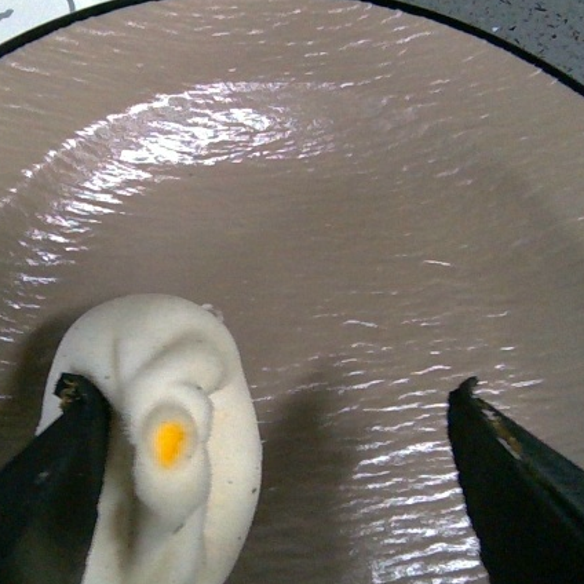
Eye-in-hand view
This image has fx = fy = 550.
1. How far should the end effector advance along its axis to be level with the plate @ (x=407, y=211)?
Approx. 68 millimetres.
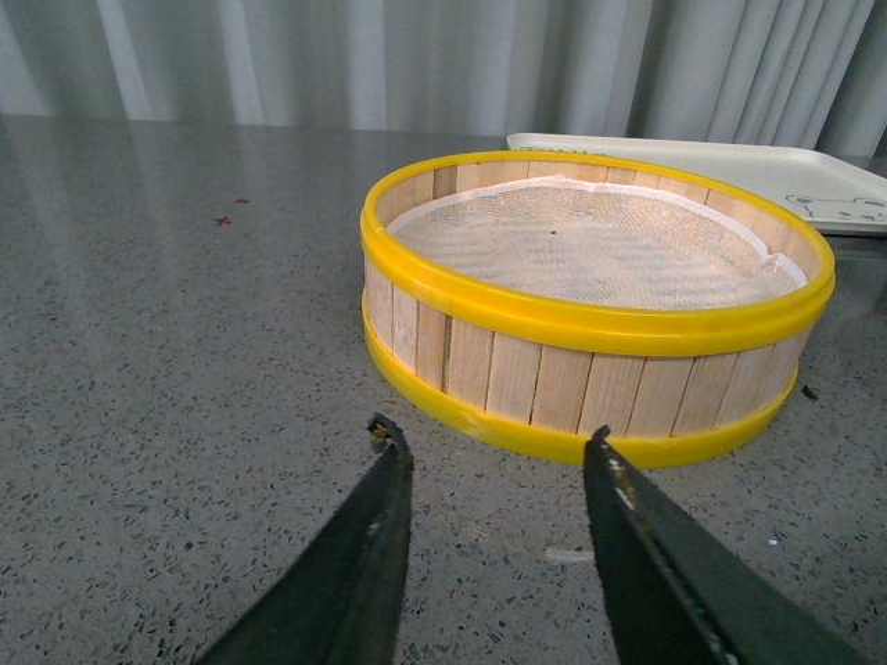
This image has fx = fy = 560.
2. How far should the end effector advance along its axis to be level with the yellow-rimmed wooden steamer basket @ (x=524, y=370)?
Approx. 87 millimetres.
